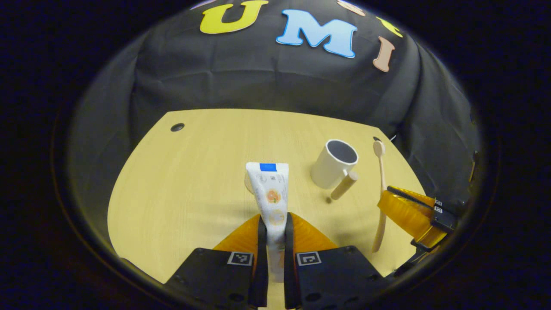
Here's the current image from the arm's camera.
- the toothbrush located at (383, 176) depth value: 15.1 cm
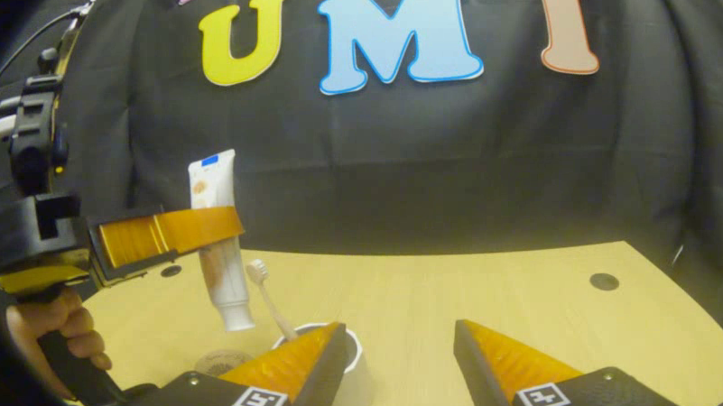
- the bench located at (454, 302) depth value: 35.2 cm
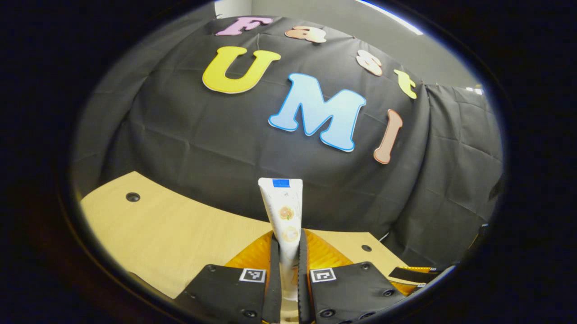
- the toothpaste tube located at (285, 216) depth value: 9.8 cm
